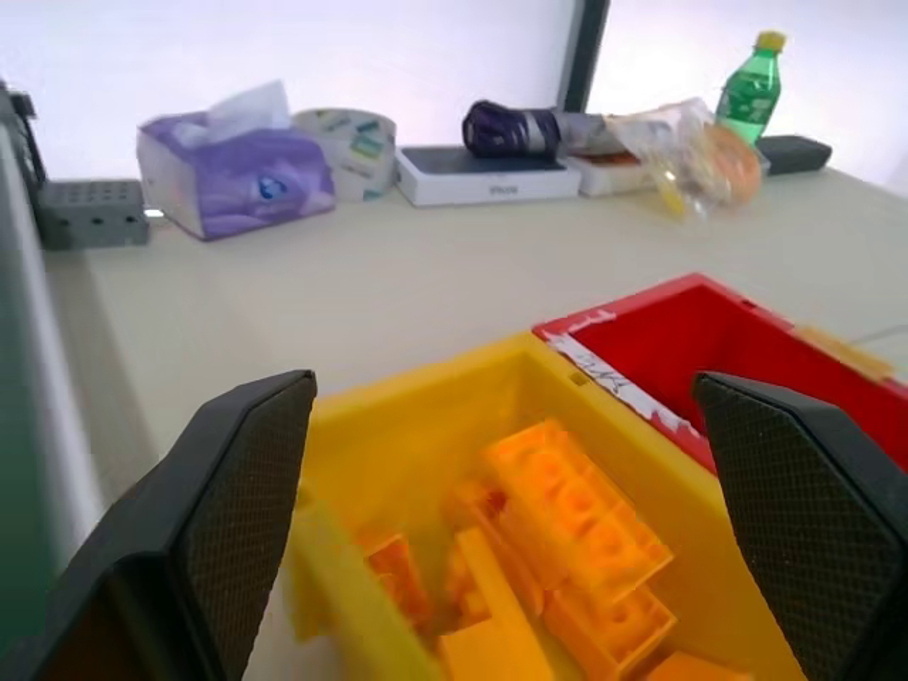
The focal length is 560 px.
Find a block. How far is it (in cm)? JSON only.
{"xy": [578, 531], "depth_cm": 19.2}
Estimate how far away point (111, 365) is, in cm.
30.3
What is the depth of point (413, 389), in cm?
19.5
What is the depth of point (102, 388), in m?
0.287
